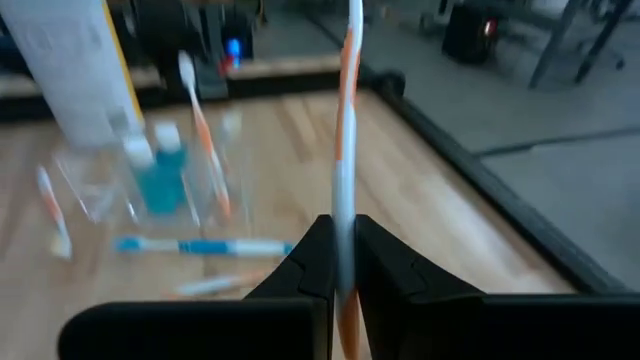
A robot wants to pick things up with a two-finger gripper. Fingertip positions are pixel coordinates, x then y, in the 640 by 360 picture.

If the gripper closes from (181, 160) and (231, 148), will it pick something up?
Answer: No

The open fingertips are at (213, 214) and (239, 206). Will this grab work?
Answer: No

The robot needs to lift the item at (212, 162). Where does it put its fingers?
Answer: [[192, 157], [221, 150]]

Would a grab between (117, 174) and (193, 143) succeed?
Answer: Yes

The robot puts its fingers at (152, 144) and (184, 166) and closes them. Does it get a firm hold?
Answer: Yes

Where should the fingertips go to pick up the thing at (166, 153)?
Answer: [[124, 180], [190, 142]]

